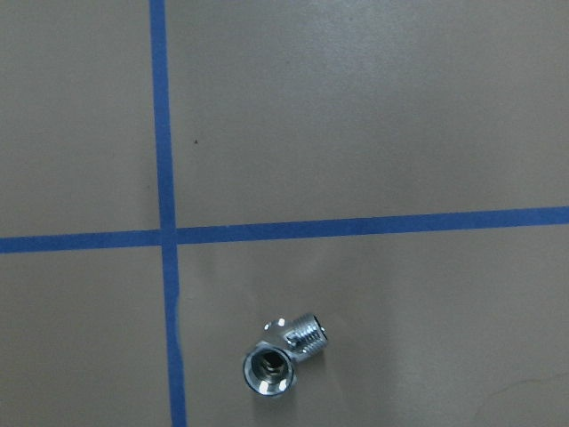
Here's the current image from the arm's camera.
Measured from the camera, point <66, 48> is 0.263 m away.
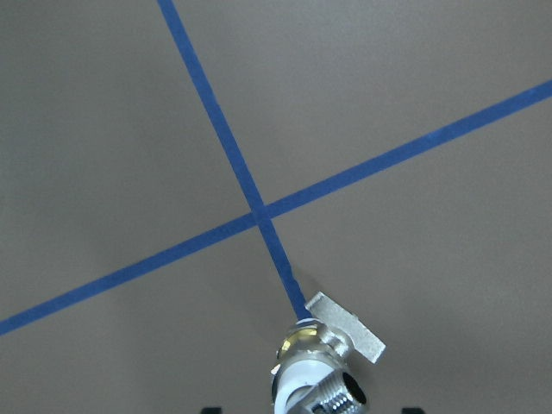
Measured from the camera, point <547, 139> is 0.253 m away.
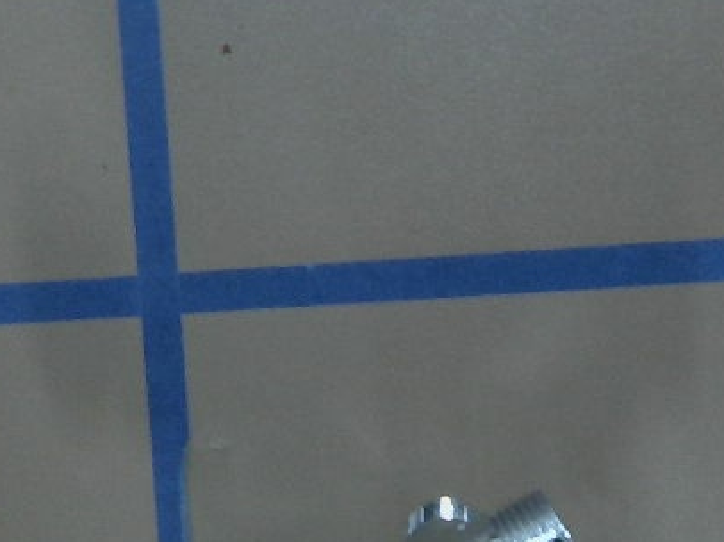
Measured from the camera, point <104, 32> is 0.196 m away.
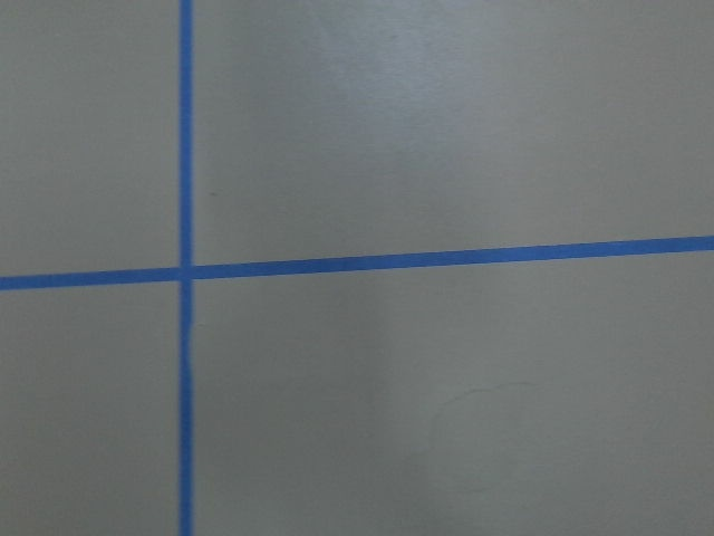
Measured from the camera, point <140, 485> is 0.370 m away.
